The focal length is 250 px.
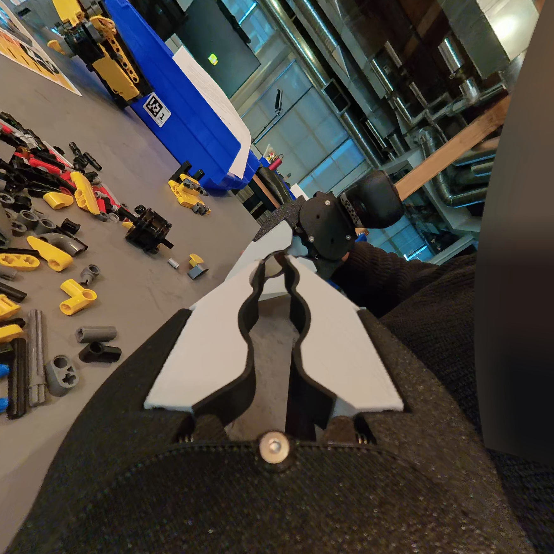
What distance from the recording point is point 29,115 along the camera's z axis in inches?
8.26

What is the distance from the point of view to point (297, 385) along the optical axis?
2.98 inches

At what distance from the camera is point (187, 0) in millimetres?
4854

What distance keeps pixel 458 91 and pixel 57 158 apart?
419.8 cm

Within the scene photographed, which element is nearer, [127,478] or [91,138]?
[127,478]

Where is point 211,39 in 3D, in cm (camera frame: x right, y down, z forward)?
(-114.5, -416.2, 469.3)

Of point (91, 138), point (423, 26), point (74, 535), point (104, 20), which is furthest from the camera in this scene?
point (423, 26)

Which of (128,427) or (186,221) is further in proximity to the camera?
(186,221)

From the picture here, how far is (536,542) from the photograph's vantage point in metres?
0.13

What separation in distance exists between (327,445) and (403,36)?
485.0cm

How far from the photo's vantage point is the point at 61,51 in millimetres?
291

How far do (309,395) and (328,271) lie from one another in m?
0.22

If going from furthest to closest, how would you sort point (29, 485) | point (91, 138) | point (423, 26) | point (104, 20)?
point (423, 26) > point (104, 20) > point (91, 138) > point (29, 485)

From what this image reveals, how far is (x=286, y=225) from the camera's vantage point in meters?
0.27

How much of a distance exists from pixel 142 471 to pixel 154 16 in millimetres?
2357

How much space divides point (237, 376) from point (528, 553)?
6.3 cm

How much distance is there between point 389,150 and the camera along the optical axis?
483.4 centimetres

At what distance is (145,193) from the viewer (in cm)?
28.3

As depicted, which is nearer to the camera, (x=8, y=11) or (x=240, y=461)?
(x=240, y=461)

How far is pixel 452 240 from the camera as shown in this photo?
4.24 meters

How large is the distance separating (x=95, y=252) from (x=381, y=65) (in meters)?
4.99

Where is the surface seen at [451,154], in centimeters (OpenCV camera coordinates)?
(172.4, -118.2, 253.5)

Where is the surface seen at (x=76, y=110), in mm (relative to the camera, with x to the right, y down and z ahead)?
(-210, -174, 278)
